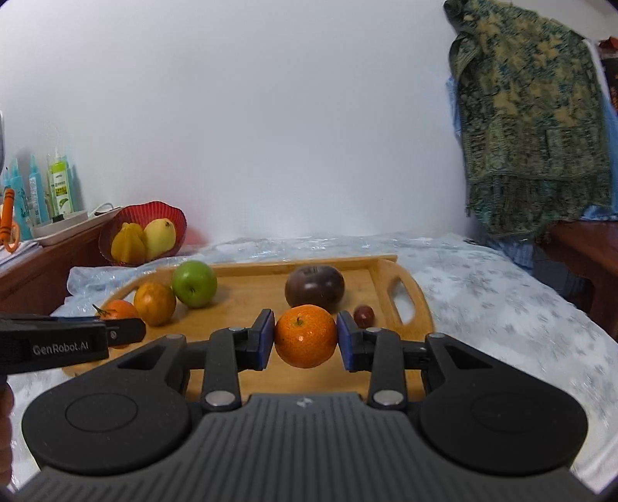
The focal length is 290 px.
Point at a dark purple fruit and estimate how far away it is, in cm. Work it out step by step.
Position in the image: (312, 285)
Endpoints: (285, 283), (344, 290)
Size in the image = sqrt((344 - 285)**2 + (290 - 283)**2) = 59 px
True size ~ 6.5 cm
Distance = focal length * true size / size in the image = 290 * 6.5 / 59 = 31.9 cm
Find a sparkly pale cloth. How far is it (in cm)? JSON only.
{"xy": [481, 300], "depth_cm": 31.6}
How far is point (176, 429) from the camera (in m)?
0.04
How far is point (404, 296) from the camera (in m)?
0.33
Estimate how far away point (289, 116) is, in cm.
64.9
